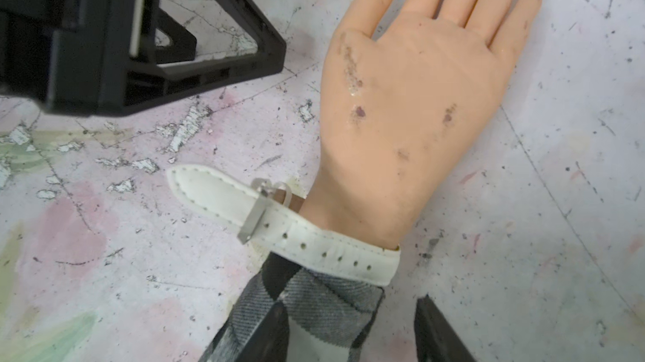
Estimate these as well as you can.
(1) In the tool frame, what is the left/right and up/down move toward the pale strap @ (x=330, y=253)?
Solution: To point right at the pale strap, I need to shift 0.3 inches left and 0.6 inches up.
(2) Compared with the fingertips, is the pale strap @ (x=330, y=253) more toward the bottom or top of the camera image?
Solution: The pale strap @ (x=330, y=253) is nearer the top of the camera image than the fingertips.
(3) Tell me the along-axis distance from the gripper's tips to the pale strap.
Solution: In the gripper's forward direction, the gap from the tips to the pale strap measures 0.5 inches.
